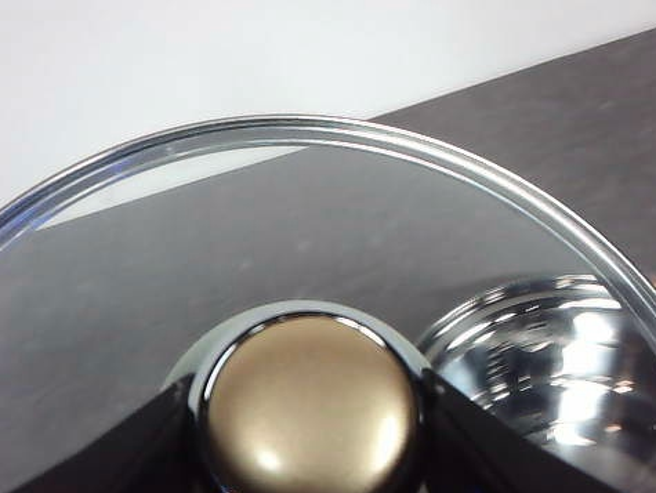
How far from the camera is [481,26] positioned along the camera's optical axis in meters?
0.78

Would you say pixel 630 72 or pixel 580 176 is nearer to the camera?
pixel 580 176

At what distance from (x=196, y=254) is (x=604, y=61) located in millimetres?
590

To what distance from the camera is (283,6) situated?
2.359ft

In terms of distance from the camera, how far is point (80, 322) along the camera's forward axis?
686 millimetres

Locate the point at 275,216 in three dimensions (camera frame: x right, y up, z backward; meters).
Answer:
(-0.063, 0.037, -0.756)

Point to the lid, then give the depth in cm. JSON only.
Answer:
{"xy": [271, 236], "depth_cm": 72.9}

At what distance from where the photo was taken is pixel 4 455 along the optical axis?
1.872ft

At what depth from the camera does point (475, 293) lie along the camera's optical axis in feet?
1.97

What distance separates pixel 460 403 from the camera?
0.11m

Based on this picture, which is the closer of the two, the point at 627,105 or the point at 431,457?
the point at 431,457

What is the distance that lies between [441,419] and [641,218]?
23.49 inches

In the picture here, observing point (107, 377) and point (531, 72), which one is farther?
point (531, 72)

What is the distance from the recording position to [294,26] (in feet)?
2.42

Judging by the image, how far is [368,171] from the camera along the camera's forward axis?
0.78 meters

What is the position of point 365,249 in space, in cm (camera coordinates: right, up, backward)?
(4.0, -0.3, -67.9)

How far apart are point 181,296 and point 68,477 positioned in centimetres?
61.2

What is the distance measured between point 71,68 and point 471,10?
47.3cm
